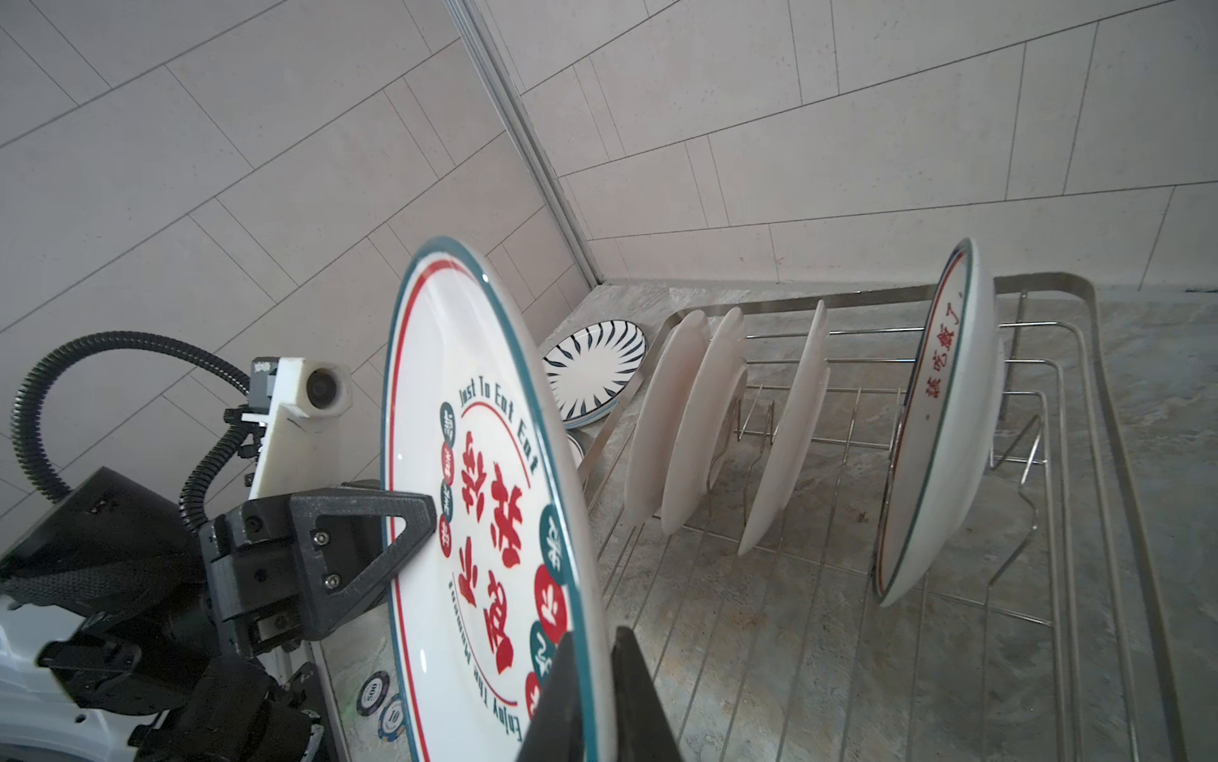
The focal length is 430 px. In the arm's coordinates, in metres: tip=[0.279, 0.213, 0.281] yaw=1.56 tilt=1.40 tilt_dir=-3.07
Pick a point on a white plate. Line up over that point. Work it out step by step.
White plate: at (476, 437)
Where the gripper would land: below the picture
Error right in the picture ≈ -0.036 m
Error up in the picture ≈ 0.071 m
Picture right, in the arm's axes = (cos(yaw), sin(yaw)) = (cos(1.56), sin(1.56)) = (0.011, 1.000)
Picture up, in the arm's axes = (-sin(yaw), cos(yaw)) = (-1.000, 0.011)
Move = error right × picture right + error up × picture up = -0.036 × (0.011, 1.000) + 0.071 × (-1.000, 0.011) = (-0.071, -0.035) m
New position = tip + move = (0.279, 0.213) + (-0.071, -0.035) = (0.208, 0.178) m
Length of the move = √((-0.071)² + (-0.035)²) = 0.079 m
Lined up before moving (within 0.02 m)? 0.079 ≥ 0.02, so no
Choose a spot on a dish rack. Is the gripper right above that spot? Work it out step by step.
Dish rack: at (793, 670)
Where the gripper would land: below the picture
Error right in the picture ≈ 0.039 m
Error up in the picture ≈ 0.088 m
Picture right, in the arm's axes = (cos(yaw), sin(yaw)) = (cos(1.56), sin(1.56)) = (0.011, 1.000)
Picture up, in the arm's axes = (-sin(yaw), cos(yaw)) = (-1.000, 0.011)
Move = error right × picture right + error up × picture up = 0.039 × (0.011, 1.000) + 0.088 × (-1.000, 0.011) = (-0.088, 0.040) m
New position = tip + move = (0.279, 0.213) + (-0.088, 0.040) = (0.191, 0.253) m
Length of the move = √((-0.088)² + 0.040²) = 0.097 m
Lined up (within 0.02 m)? 0.097 ≥ 0.02, so no
